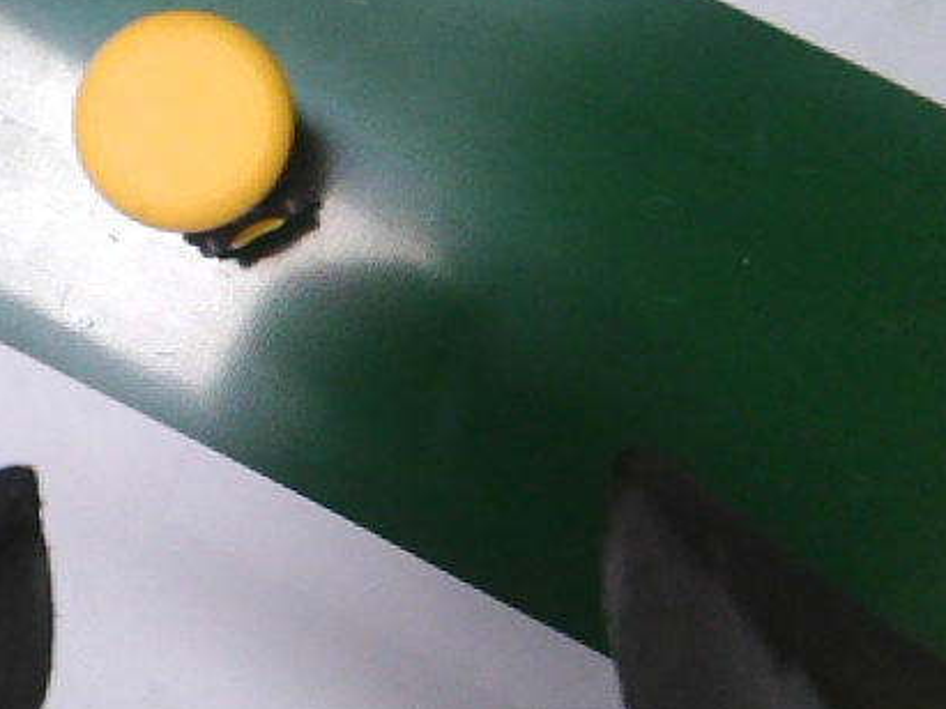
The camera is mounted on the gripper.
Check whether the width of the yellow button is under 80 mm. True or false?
True.
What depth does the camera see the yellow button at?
Roughly 186 mm.
